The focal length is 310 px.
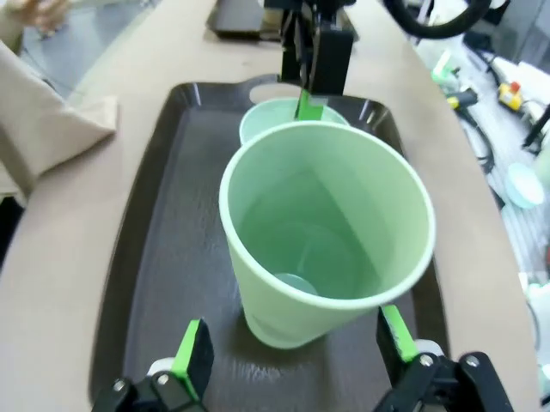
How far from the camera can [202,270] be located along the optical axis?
26.3cm

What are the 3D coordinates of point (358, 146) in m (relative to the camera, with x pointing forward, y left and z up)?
(0.144, -0.040, 0.031)

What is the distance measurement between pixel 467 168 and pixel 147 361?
449 millimetres

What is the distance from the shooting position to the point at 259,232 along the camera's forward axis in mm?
191

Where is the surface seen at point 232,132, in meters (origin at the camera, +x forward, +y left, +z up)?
(0.359, 0.050, 0.093)

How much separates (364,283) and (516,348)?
25.0 cm

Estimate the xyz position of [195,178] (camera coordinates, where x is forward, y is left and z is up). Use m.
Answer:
(0.317, 0.083, 0.034)

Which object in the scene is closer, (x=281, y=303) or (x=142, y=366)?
(x=281, y=303)

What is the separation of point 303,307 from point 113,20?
10.725ft

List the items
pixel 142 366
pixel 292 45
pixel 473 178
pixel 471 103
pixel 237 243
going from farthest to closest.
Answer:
pixel 471 103 → pixel 473 178 → pixel 292 45 → pixel 142 366 → pixel 237 243

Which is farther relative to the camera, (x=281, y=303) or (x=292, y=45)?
(x=292, y=45)

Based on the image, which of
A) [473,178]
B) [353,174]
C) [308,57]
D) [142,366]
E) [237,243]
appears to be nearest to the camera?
[237,243]

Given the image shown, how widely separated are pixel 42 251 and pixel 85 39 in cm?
278.1

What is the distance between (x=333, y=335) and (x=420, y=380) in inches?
6.89

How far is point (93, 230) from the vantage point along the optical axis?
0.274 meters

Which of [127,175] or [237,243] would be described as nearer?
[237,243]

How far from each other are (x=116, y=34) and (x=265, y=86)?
252.4cm

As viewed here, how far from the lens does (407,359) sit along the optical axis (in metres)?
0.091

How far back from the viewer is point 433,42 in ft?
2.420

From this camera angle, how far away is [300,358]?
0.231 metres

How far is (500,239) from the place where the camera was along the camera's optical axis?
322mm

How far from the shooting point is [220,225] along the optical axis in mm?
289

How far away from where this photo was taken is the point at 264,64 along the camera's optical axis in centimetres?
45.8
